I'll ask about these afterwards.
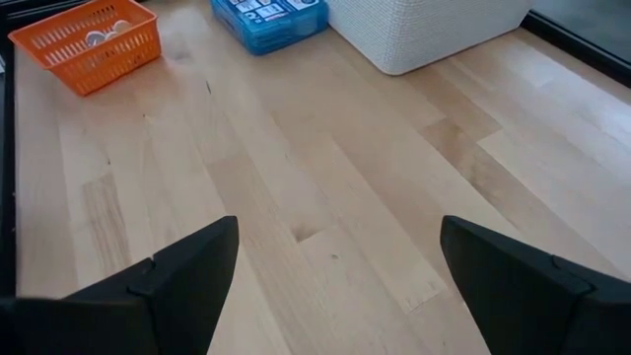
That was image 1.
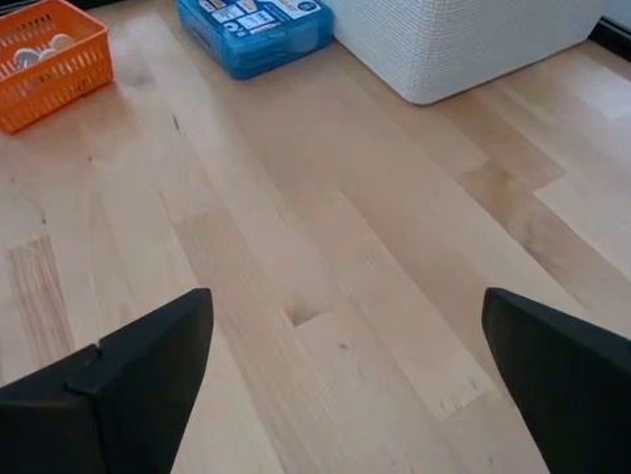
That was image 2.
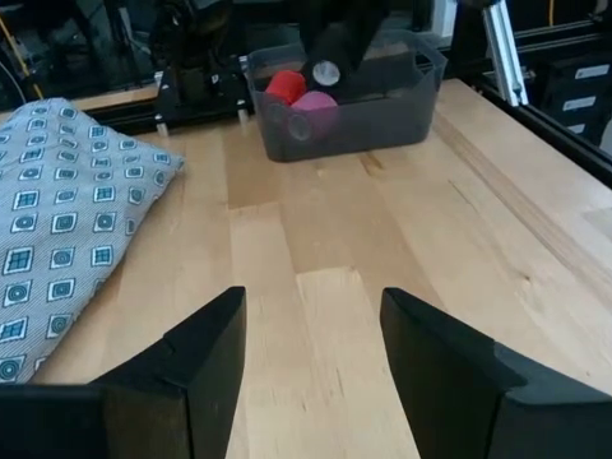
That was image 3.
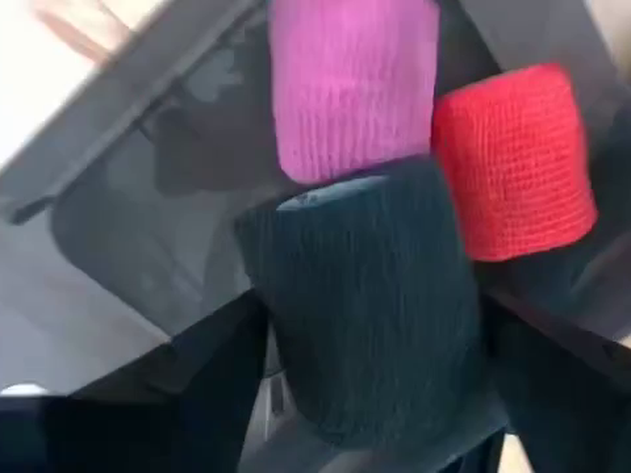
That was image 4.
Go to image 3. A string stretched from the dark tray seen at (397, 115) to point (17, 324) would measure 392 mm.
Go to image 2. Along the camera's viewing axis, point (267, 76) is 466 mm out.
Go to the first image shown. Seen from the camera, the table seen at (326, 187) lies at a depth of 330 mm.
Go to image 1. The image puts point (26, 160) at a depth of 358 mm.
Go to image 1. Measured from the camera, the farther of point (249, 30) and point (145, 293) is point (249, 30).
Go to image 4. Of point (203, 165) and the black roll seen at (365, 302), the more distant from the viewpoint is point (203, 165).
